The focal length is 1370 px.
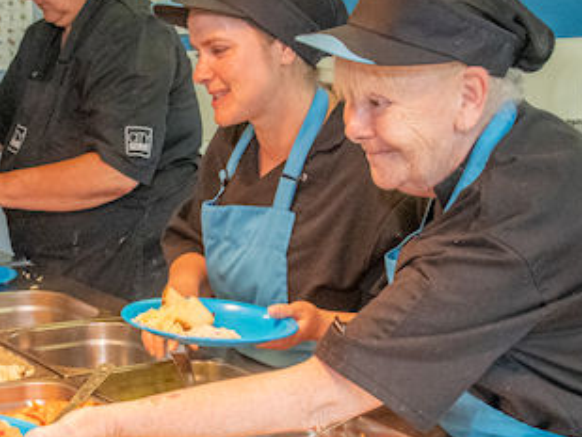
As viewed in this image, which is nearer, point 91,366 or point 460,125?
point 460,125

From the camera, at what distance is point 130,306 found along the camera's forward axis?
2.92 metres

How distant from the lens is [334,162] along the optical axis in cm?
288

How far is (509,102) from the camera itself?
87.0 inches

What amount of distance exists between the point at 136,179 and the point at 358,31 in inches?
74.1

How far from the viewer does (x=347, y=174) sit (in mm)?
2856

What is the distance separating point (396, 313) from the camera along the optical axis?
2027 mm

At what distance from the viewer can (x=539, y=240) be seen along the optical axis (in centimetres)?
205

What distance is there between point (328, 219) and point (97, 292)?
910 mm

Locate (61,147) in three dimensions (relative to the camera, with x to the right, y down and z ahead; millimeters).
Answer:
(-694, -216, 4113)

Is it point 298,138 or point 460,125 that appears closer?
point 460,125

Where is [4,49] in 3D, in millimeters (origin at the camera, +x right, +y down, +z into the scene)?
(-1302, -772, 6188)

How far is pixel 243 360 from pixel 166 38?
140 centimetres

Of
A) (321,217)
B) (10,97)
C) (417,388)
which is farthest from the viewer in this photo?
(10,97)

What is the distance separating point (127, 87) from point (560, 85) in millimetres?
3793

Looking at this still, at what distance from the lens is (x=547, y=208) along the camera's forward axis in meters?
2.06

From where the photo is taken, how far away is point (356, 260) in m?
2.84

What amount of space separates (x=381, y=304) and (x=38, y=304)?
1.61 meters

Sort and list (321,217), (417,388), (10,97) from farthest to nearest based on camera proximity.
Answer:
(10,97) > (321,217) > (417,388)

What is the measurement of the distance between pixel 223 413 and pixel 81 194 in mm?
1888

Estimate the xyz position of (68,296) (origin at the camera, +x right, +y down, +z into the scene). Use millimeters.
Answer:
(-565, 198, 3449)

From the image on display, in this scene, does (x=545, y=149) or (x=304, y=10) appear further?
(x=304, y=10)

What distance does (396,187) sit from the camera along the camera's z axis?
7.46ft
